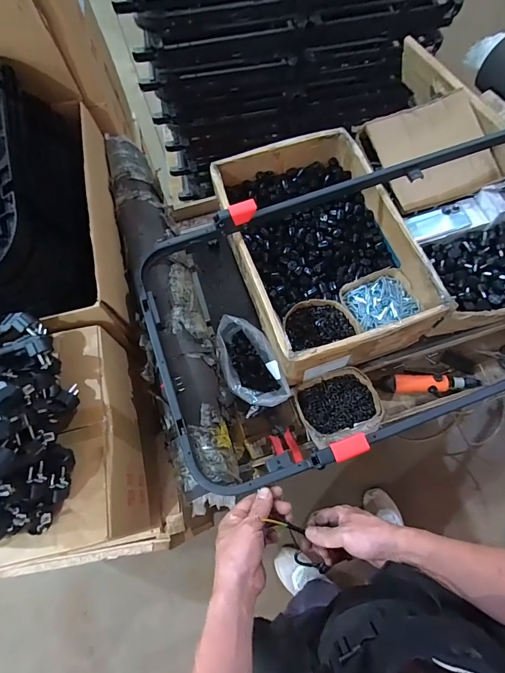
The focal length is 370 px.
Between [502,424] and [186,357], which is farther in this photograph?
[502,424]

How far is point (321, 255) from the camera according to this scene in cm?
89.2

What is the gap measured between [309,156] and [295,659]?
3.272ft

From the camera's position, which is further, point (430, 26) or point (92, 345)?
point (430, 26)

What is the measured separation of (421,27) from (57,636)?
2.51 m

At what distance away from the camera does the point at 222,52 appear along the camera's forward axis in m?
1.28

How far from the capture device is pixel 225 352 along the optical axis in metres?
0.77

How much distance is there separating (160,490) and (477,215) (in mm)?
987

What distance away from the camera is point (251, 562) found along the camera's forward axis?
1.574 feet

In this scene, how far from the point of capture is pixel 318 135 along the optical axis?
91.0 centimetres

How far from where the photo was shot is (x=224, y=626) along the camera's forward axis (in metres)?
0.43

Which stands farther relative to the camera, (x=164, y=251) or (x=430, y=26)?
(x=430, y=26)

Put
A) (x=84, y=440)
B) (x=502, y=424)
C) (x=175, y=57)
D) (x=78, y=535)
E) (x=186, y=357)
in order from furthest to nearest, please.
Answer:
(x=502, y=424) > (x=175, y=57) > (x=186, y=357) > (x=84, y=440) > (x=78, y=535)

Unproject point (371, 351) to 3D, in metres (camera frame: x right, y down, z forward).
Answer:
(0.255, 0.032, 0.800)

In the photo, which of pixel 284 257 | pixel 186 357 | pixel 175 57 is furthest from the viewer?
pixel 175 57

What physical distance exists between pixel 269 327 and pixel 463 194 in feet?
2.08

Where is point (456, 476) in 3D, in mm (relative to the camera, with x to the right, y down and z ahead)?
(752, 514, 1372)

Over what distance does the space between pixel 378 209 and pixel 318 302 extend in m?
0.26

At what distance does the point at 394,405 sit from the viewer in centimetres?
85.3

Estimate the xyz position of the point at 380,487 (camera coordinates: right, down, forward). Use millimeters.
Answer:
(459, 541, 1335)

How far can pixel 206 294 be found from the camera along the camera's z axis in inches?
38.39

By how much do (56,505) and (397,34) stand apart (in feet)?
5.99

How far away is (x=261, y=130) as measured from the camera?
1.95 meters
